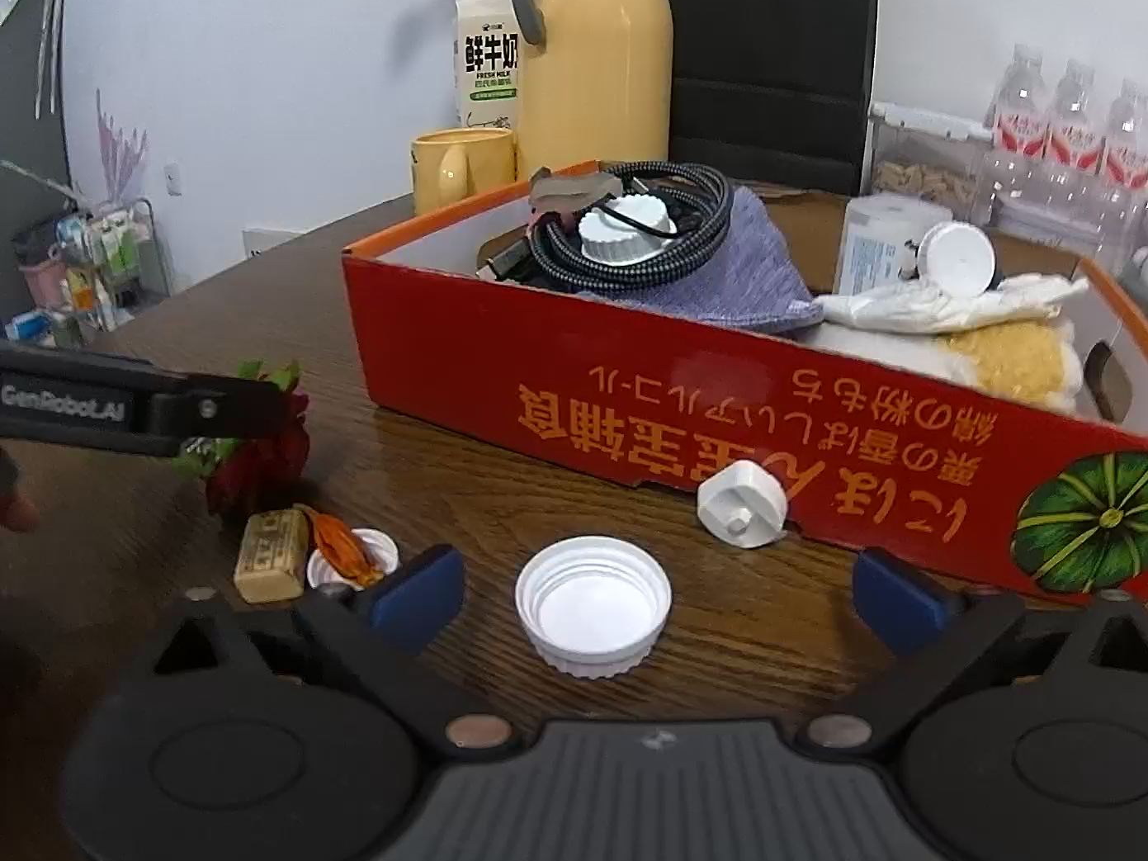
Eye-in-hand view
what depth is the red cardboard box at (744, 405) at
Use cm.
Approximately 17.5 cm

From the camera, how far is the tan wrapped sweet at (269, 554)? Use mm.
Approximately 157 mm

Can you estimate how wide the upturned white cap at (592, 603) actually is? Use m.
Approximately 0.040 m

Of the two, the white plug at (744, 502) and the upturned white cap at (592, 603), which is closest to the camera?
The upturned white cap

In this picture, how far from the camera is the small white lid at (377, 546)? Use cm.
Approximately 16.9 cm

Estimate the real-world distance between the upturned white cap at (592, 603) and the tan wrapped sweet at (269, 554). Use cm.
Approximately 10.3 cm

